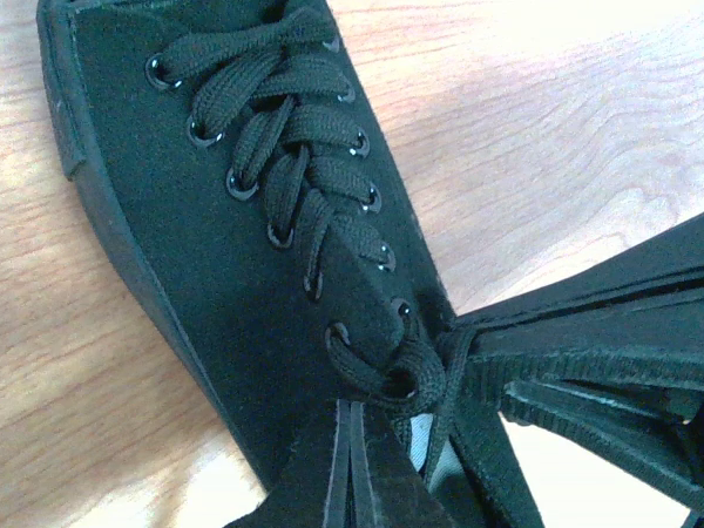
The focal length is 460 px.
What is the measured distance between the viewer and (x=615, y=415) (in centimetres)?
11.3

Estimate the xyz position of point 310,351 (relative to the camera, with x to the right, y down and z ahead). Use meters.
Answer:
(-0.010, 0.021, 0.109)

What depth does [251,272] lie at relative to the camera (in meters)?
0.114

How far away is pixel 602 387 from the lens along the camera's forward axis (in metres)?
0.117

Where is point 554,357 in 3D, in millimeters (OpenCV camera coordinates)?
(43, 20, 97)

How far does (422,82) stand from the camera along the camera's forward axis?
20.6cm

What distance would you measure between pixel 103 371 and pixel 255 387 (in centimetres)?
4.8

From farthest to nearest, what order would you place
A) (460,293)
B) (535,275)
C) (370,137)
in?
(535,275)
(460,293)
(370,137)

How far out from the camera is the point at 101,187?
11.2 cm

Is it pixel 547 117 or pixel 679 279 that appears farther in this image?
pixel 547 117

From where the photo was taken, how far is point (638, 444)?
0.109 m

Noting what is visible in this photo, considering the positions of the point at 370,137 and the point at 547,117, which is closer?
the point at 370,137

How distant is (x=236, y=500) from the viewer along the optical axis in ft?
0.453

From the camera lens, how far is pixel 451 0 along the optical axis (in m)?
0.224

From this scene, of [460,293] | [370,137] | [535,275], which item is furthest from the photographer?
[535,275]

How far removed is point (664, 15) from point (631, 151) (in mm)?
134

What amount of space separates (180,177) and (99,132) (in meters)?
0.022

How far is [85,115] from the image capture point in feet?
0.364

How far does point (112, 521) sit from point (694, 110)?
0.412 metres

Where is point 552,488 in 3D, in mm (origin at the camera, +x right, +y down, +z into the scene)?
(88, 99, 201)

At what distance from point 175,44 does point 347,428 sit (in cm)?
9.6

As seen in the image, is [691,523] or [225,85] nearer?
[225,85]
